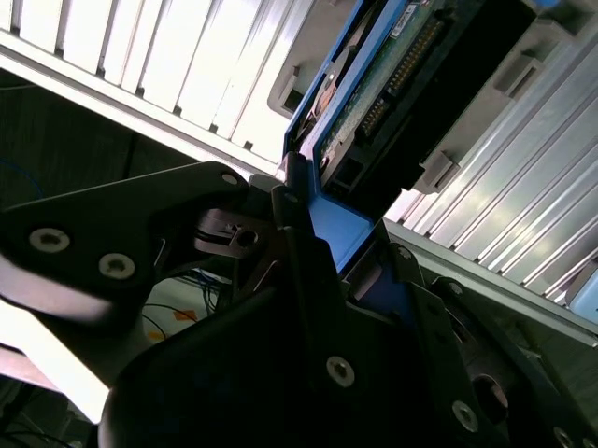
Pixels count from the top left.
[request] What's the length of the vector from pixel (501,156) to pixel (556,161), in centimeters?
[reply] 6.1 centimeters
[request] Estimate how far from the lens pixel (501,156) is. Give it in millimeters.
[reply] 393 millimeters
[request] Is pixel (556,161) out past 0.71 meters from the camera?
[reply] no
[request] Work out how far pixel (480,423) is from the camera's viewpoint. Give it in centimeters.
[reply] 7.1 centimeters
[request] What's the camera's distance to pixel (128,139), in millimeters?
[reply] 1258 millimeters
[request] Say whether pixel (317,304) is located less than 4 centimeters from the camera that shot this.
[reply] no
